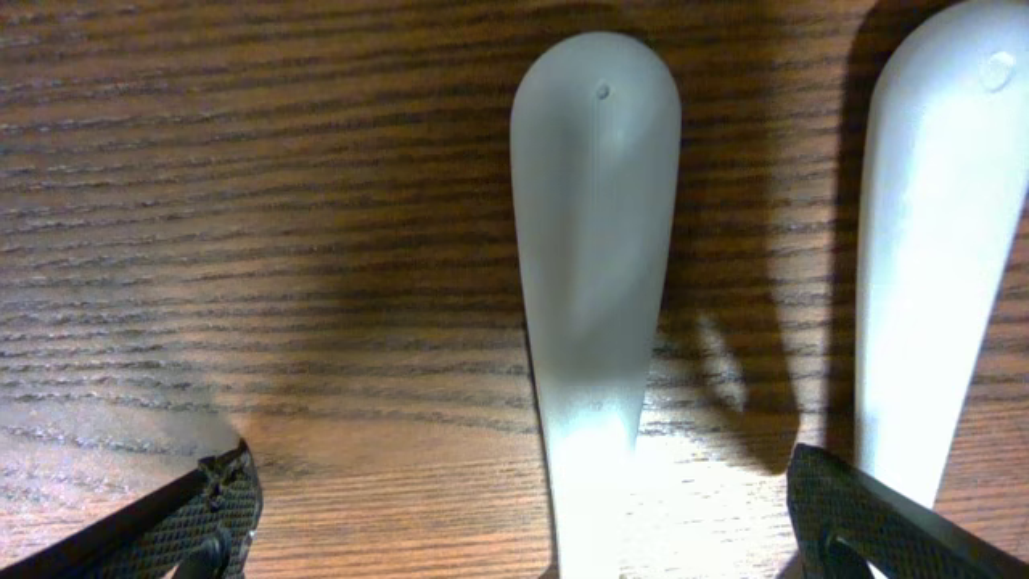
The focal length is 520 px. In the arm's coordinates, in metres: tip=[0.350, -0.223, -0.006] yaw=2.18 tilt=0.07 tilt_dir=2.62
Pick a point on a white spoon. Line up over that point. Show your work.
White spoon: pixel (949, 123)
Where the gripper would land: (507, 467)
Offset right in the picture ≈ 0.055 m
Offset up in the picture ≈ 0.064 m
Picture right, in the arm's axes = (cos(yaw), sin(yaw)) = (cos(2.18), sin(2.18)) = (-0.572, 0.820)
Picture up, in the arm's axes = (-sin(yaw), cos(yaw)) = (-0.820, -0.572)
Move = offset right * picture right + offset up * picture up = 0.055 * (-0.572, 0.820) + 0.064 * (-0.820, -0.572) = (-0.084, 0.008) m
Target = tip + move = (0.350, -0.223) + (-0.084, 0.008) = (0.266, -0.215) m
Length of the move = sqrt((-0.084)^2 + 0.008^2) = 0.084 m
Lined up before moving (within 0.02 m)? 0.084 >= 0.02, so no
